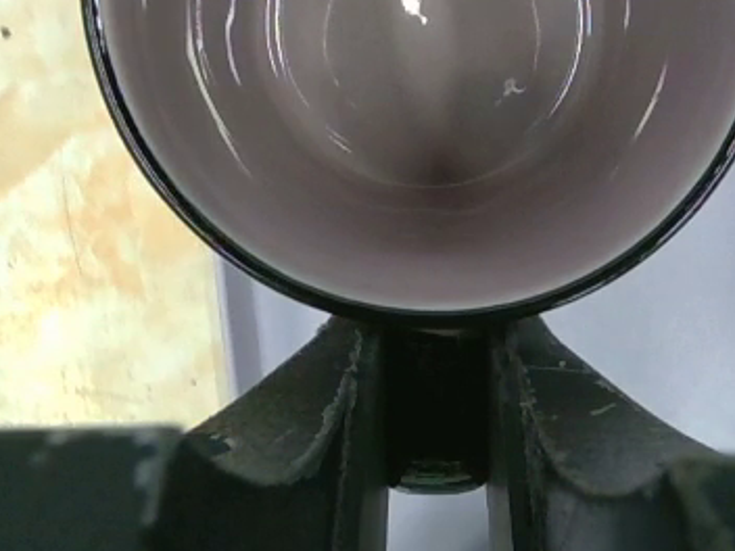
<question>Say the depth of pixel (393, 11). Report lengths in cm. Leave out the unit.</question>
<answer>13.6</answer>
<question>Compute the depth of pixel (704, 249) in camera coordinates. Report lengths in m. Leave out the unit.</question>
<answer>0.247</answer>
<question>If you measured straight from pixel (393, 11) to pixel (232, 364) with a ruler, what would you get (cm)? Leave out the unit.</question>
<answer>14.7</answer>
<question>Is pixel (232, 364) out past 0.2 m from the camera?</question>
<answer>yes</answer>
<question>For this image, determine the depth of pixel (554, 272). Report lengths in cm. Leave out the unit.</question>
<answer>10.2</answer>
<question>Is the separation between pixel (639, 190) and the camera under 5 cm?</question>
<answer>no</answer>
